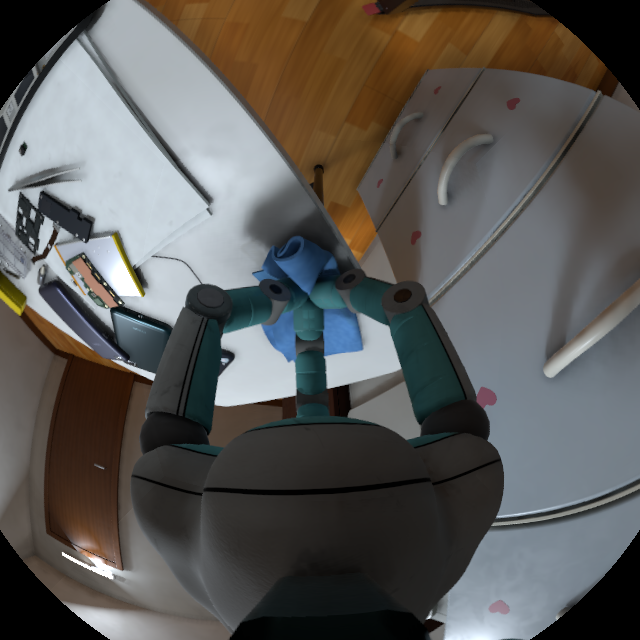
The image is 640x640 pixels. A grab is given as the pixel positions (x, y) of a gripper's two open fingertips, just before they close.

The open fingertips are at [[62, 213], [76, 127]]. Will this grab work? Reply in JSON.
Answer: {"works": false, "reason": "blocked"}

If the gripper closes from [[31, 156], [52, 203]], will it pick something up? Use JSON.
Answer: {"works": false, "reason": "blocked"}

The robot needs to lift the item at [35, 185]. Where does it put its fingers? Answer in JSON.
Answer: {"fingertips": [[37, 161], [45, 197]]}

